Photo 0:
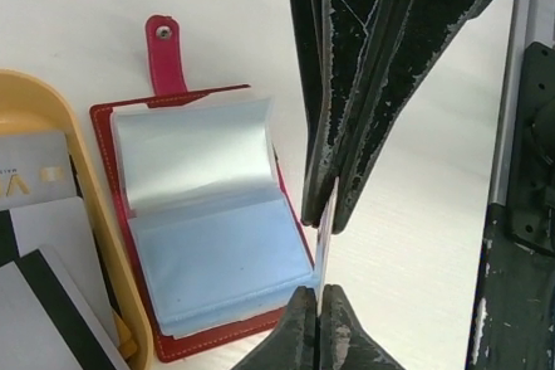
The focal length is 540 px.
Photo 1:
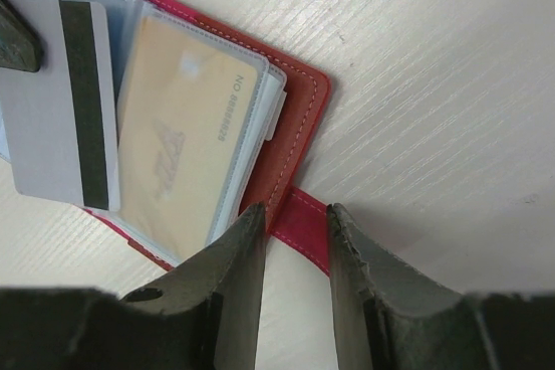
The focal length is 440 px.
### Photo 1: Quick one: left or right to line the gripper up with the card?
left

